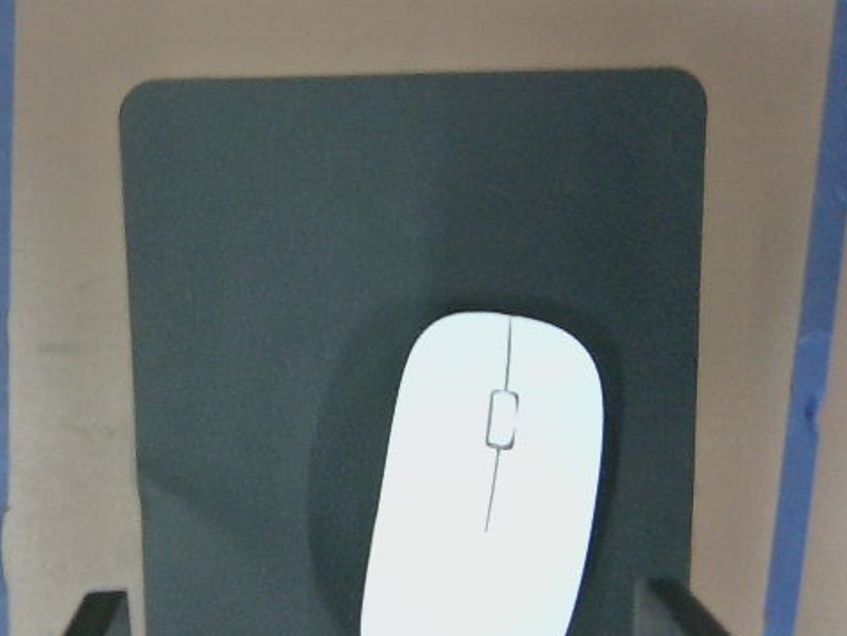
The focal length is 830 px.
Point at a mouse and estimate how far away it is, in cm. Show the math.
Location: (488, 486)
Edge pixels: (382, 489), (589, 524)
Apparent size = sqrt((589 - 382)**2 + (524 - 489)**2) = 210 px
Physical size ~ 6.4 cm
Distance = focal length * physical size / apparent size = 830 * 6.4 / 210 = 25.3 cm
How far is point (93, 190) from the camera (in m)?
0.26
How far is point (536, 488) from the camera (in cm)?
25.0
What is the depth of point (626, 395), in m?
0.26
